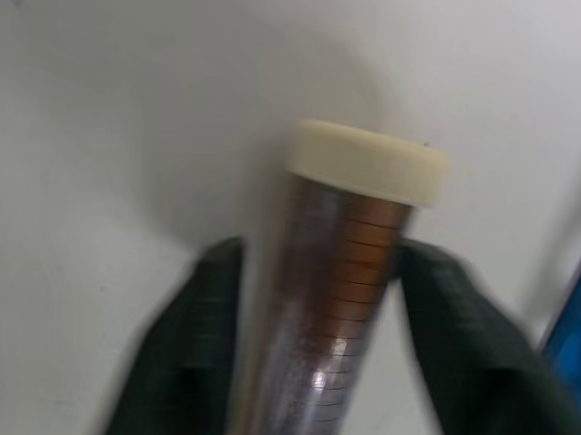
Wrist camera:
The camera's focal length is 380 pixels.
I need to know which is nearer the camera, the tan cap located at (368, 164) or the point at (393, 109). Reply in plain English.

The nearer to the camera, of the tan cap located at (368, 164) and the point at (393, 109), is the tan cap located at (368, 164).

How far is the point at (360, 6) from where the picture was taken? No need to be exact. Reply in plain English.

The estimated depth of the point at (360, 6) from the camera is 10 cm.

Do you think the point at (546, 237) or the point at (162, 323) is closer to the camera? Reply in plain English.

Between the point at (546, 237) and the point at (162, 323), the lens is nearest to the point at (162, 323).

